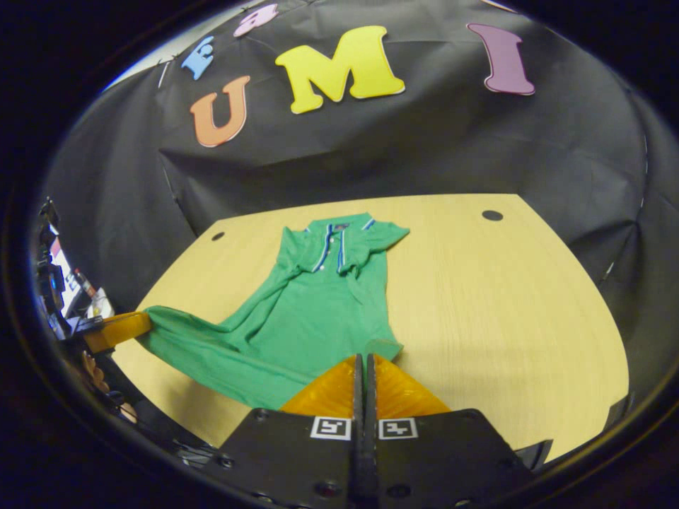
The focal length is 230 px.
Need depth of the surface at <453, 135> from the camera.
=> Along the camera's viewing axis, the surface at <453, 135> is 47.3 centimetres out.
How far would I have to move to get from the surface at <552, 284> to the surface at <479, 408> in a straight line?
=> Measured point to point, the surface at <552, 284> and the surface at <479, 408> are 27.6 centimetres apart.
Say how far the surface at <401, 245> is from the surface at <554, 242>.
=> The direct distance between the surface at <401, 245> and the surface at <554, 242> works out to 36.4 centimetres.
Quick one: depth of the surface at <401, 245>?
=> Measured from the camera, the surface at <401, 245> is 44.6 centimetres away.
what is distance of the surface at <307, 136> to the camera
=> The distance from the camera to the surface at <307, 136> is 60.0 centimetres.
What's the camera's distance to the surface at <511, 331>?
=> Looking through the camera, the surface at <511, 331> is about 23.0 centimetres away.
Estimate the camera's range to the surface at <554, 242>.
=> The surface at <554, 242> lies at roughly 32.7 centimetres from the camera.
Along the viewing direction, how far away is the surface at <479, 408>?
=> The surface at <479, 408> lies at roughly 16.3 centimetres from the camera.
